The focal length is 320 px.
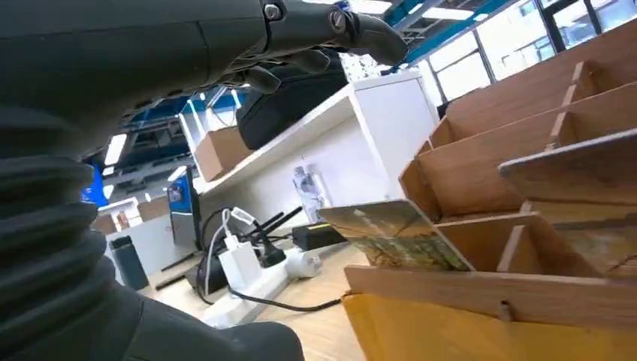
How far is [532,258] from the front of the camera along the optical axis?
4.42 inches

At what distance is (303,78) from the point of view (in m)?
0.670

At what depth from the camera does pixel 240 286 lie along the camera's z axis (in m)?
0.380

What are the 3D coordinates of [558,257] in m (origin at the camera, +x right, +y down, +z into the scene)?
(0.080, 0.026, 0.109)

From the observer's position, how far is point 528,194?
6.8cm

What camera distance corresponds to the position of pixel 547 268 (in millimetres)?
112

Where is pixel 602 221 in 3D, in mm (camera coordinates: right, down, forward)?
(57, 8, 65)

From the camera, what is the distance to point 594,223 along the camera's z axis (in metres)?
0.066

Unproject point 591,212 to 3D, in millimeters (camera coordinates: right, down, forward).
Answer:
(54, 6, 64)

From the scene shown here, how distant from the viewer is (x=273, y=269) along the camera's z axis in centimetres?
44.9

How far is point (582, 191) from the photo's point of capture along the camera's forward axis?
0.198 feet

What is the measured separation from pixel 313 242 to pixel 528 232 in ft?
1.395

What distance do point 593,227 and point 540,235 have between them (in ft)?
0.163

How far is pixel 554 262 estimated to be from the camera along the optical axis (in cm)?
11.0
